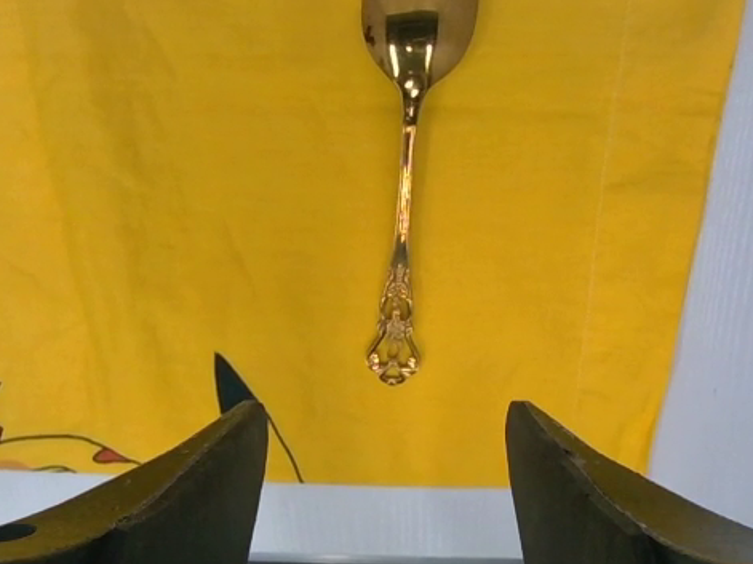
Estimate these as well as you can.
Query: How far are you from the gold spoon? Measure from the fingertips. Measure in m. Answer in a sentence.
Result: Measured from the fingertips, the gold spoon is 0.161 meters away.
